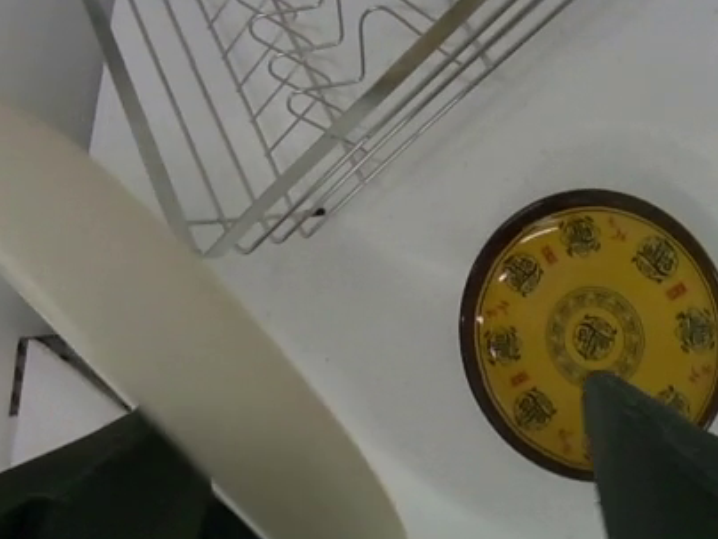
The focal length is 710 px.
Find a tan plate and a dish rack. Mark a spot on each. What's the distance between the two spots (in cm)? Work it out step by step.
Tan plate: at (590, 281), depth ≈ 36.9 cm
Dish rack: at (329, 6), depth ≈ 47.2 cm
Gap across the image ≈ 24.1 cm
Depth gap = 47.2 − 36.9 = 10.3 cm
Distance = √(gap across the image² + depth gap²) = √(24.1² + 10.3²) = 26.2 cm
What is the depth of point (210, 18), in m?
0.535
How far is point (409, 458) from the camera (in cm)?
45.5
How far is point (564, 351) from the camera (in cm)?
38.0
